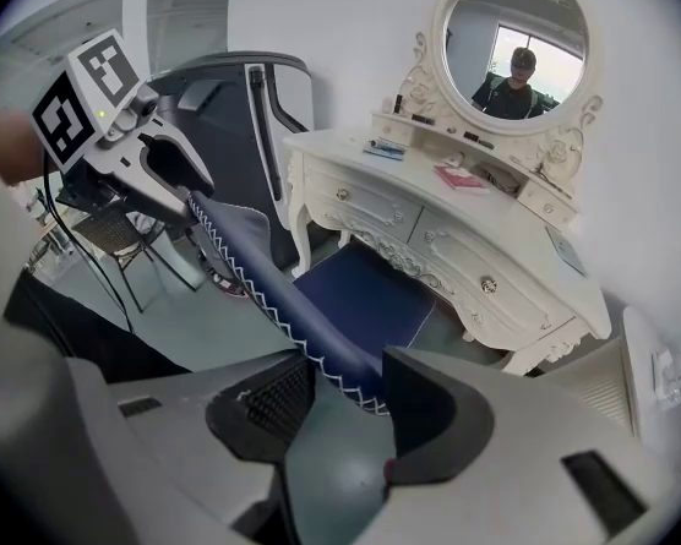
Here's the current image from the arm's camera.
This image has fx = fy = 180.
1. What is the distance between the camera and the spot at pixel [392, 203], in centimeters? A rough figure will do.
40 cm
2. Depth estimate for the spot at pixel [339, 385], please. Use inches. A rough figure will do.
3 in
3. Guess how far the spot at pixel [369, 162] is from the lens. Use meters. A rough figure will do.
0.38 m
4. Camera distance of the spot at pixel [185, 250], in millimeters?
1131 mm
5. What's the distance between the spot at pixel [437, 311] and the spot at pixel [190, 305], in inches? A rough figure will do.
56 in
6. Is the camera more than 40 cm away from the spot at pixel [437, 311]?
Yes
